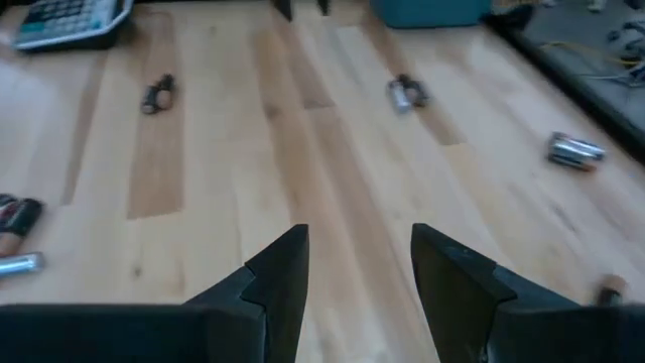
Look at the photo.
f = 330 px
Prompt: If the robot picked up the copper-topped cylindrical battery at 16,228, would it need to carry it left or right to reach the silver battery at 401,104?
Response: right

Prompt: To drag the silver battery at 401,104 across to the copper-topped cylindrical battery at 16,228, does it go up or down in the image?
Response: down

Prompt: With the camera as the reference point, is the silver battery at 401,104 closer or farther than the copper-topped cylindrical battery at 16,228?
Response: farther

